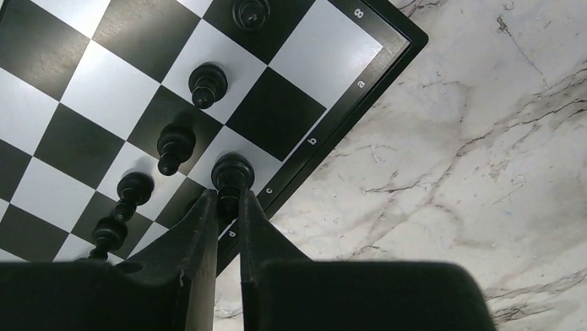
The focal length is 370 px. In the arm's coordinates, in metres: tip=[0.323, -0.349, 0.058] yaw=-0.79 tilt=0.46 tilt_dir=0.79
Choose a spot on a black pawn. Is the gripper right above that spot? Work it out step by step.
Black pawn: at (176, 142)
Spot straight below the gripper: (230, 179)
Offset right in the image ~ -0.023 m
Offset up in the image ~ 0.017 m
Image right, in the arm's axes = (cos(yaw), sin(yaw)) = (cos(-0.79), sin(-0.79)) = (0.704, -0.710)
Image up, in the arm's axes = (-sin(yaw), cos(yaw)) = (0.710, 0.704)
Move = offset right * image right + offset up * image up = -0.023 * (0.704, -0.710) + 0.017 * (0.710, 0.704) = (-0.004, 0.028) m
New position = tip + move = (0.323, -0.349) + (-0.004, 0.028) = (0.319, -0.321) m
Length of the move = sqrt((-0.004)**2 + 0.028**2) = 0.028 m
Lined up (within 0.02 m)? 0.028 >= 0.02, so no
